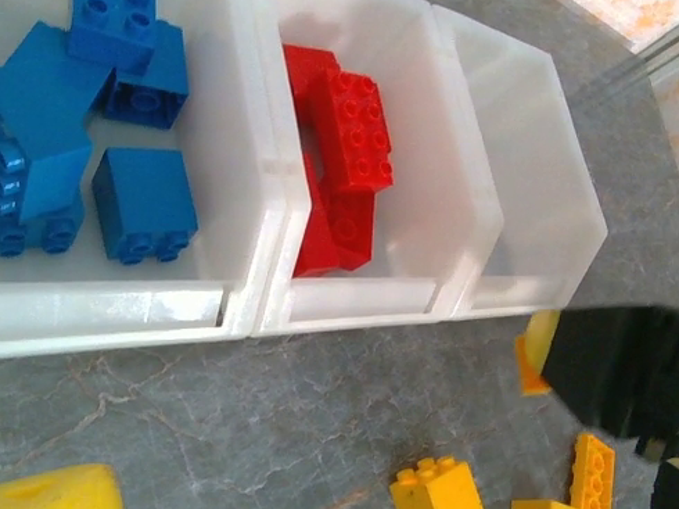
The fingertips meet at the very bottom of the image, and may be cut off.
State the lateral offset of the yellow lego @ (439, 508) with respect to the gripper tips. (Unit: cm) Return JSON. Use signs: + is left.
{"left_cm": -2.9}
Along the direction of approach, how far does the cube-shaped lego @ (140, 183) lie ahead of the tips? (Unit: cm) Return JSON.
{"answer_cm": 15.2}
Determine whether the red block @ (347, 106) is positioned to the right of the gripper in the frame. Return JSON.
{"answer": false}
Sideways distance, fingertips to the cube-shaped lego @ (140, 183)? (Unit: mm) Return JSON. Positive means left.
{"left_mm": 102}
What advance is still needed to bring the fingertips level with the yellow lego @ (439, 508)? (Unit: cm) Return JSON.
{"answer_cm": 12.7}
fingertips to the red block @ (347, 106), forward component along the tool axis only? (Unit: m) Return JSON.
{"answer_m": 0.233}
